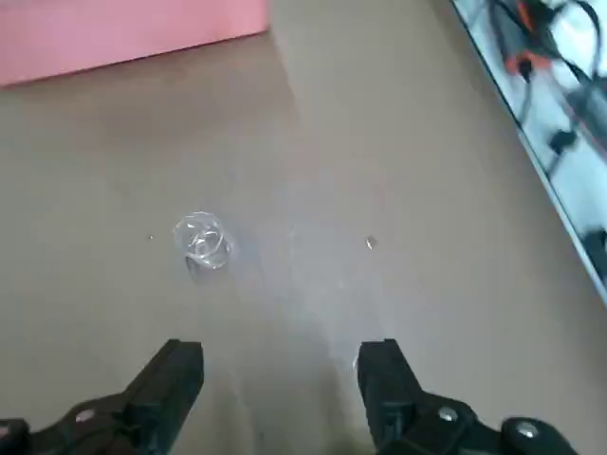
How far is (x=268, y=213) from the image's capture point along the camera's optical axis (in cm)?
34.8

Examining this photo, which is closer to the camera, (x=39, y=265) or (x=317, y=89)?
(x=39, y=265)

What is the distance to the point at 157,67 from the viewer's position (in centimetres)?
40.2

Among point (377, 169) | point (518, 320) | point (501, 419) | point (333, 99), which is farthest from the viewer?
point (333, 99)

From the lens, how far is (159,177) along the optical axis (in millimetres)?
359

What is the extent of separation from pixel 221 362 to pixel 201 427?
5.0cm

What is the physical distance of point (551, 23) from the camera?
392mm

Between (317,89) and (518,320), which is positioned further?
(317,89)

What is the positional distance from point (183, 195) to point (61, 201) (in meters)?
0.118

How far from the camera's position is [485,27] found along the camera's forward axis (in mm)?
429

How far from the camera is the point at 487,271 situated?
1.087ft

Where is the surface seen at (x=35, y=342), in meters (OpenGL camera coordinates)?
(-0.230, -0.094, -0.308)

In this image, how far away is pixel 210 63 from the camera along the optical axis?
1.328 ft

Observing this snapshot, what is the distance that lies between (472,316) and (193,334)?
0.241m

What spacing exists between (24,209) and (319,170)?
0.935ft

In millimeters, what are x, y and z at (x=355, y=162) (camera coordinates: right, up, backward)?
(49, 69, -366)

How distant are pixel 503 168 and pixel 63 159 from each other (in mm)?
441

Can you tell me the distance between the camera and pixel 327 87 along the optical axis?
15.56 inches

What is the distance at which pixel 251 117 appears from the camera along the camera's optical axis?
1.255 ft

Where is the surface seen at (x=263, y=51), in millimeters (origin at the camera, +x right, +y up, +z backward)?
(-49, 203, -411)

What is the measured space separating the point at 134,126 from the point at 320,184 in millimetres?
203

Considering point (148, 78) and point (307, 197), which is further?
point (148, 78)

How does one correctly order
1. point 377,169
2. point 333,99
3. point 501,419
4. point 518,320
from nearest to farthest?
point 501,419
point 518,320
point 377,169
point 333,99
